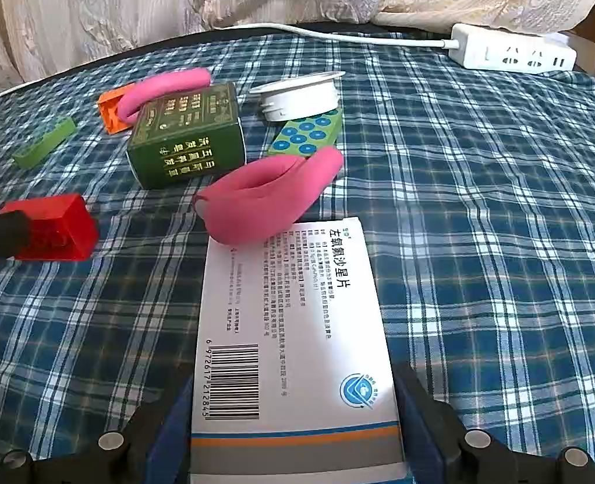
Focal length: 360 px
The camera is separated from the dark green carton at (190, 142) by 7.2 inches.
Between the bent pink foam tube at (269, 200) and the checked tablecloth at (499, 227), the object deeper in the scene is the checked tablecloth.
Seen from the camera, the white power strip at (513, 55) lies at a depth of 11.9 inches.
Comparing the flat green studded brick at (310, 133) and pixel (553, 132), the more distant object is pixel (553, 132).
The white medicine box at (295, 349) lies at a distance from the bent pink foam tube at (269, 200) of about 2.2 inches.
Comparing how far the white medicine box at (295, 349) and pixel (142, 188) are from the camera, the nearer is the white medicine box at (295, 349).
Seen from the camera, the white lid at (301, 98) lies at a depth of 8.1 inches.
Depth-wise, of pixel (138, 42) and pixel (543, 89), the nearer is pixel (543, 89).
